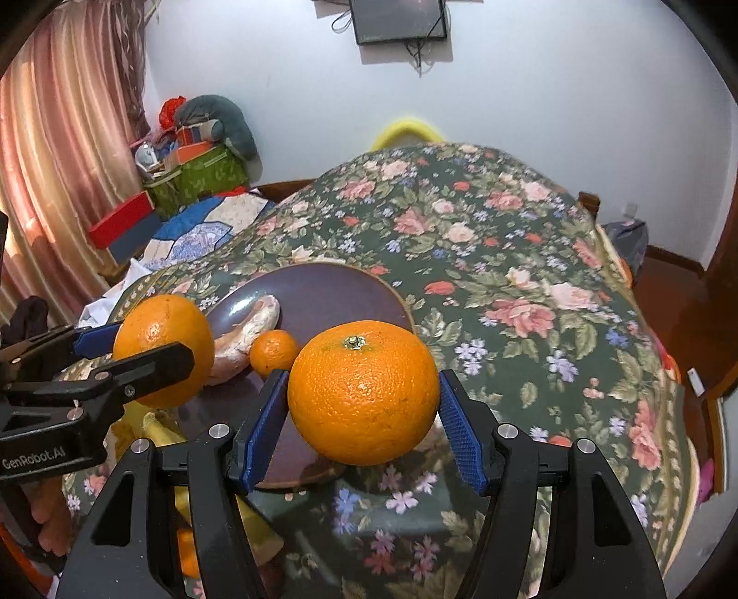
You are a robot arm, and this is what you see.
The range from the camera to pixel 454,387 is 97 millimetres.
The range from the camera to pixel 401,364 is 96 millimetres.
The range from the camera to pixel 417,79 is 963 millimetres.
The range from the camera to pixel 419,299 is 246 millimetres.
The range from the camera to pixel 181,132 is 1165 millimetres.
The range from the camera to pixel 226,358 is 196 millimetres.
